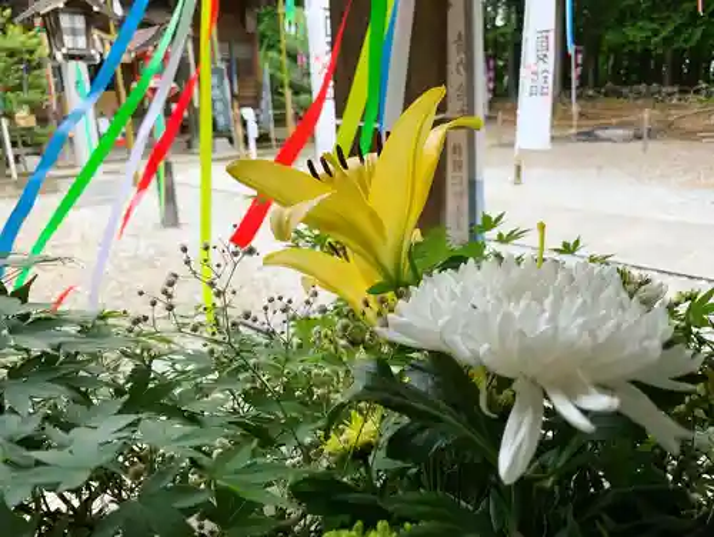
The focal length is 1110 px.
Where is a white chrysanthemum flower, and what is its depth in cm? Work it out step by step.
Pixel: (550, 346)
Edges: (401, 303), (687, 389)
Size in the image = sqrt((687 - 401)**2 + (389 - 303)**2) = 299 px
Real size ~ 13.6 cm
Depth = focal length * real size / size in the image = 1110 * 13.6 / 299 = 50.5 cm
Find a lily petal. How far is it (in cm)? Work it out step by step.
Pixel: (401, 170)
Edges: (390, 263), (426, 92)
Size in the image = sqrt((426 - 390)**2 + (263 - 92)**2) = 175 px
Real size ~ 9.5 cm
Depth = focal length * real size / size in the image = 1110 * 9.5 / 175 = 60.3 cm
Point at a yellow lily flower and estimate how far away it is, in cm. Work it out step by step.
Pixel: (359, 204)
Edges: (273, 264), (479, 119)
Size in the image = sqrt((479 - 273)**2 + (264 - 119)**2) = 252 px
Real size ~ 13.6 cm
Depth = focal length * real size / size in the image = 1110 * 13.6 / 252 = 59.9 cm
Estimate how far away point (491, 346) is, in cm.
50.2
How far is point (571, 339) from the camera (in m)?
0.50
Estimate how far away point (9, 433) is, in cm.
54.9
